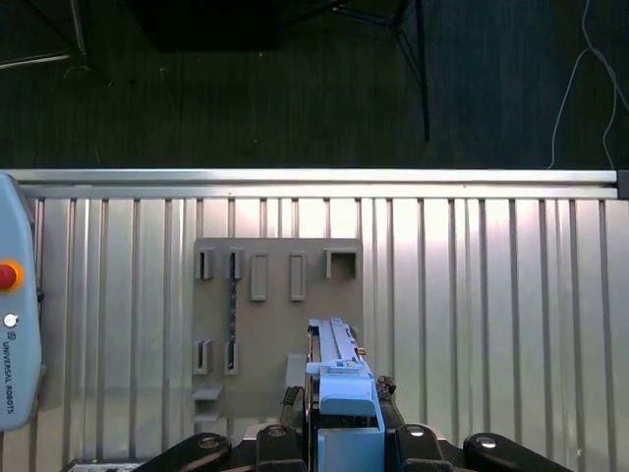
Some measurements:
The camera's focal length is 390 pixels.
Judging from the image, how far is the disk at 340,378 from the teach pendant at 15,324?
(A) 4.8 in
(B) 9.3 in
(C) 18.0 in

(C)

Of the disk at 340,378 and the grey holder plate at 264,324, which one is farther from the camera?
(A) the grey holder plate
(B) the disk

(A)

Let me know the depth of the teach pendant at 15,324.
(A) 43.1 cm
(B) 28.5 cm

(A)

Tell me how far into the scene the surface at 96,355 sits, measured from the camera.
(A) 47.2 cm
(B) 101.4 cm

(A)

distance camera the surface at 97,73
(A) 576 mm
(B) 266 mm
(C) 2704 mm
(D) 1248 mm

(D)

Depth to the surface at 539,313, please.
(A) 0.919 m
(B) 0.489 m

(B)

